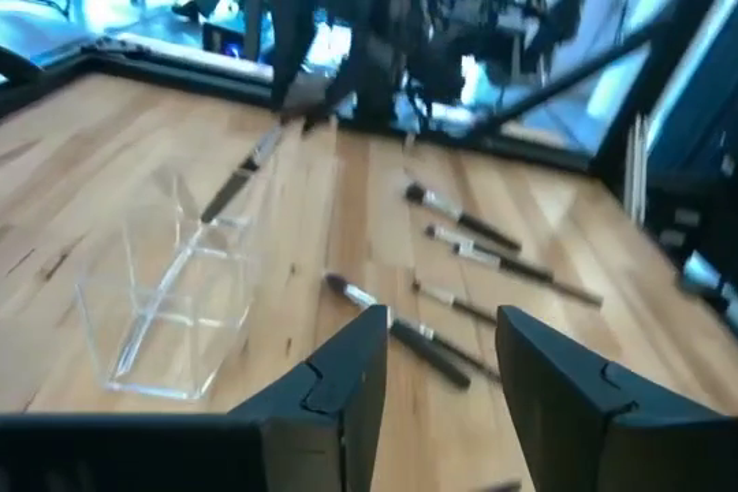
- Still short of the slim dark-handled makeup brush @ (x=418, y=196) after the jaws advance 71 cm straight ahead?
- No
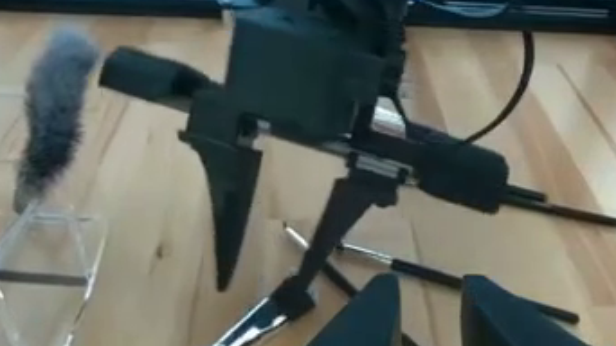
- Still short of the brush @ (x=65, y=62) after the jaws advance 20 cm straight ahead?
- No
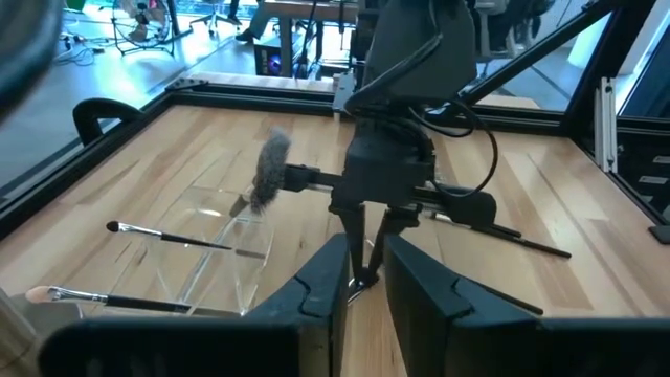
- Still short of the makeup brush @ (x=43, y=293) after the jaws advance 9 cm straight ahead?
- Yes
